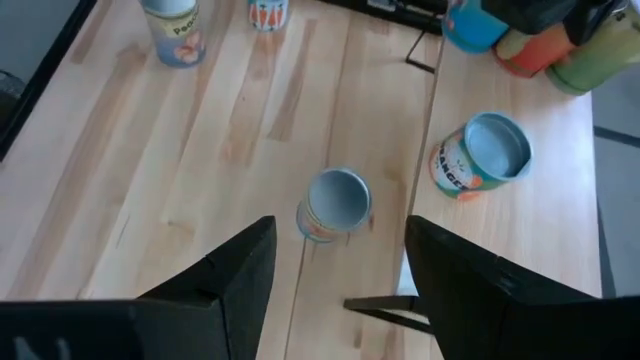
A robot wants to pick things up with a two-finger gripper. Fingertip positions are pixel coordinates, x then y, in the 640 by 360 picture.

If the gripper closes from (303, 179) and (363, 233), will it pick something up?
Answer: Yes

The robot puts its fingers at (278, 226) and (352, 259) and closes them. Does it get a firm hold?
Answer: No

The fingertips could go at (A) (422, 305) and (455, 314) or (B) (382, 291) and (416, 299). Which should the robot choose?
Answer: B

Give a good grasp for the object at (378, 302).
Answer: [[378, 273], [416, 308]]

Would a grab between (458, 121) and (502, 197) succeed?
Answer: Yes

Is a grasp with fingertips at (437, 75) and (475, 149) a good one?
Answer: No

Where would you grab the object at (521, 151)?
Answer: [[447, 123], [504, 199]]

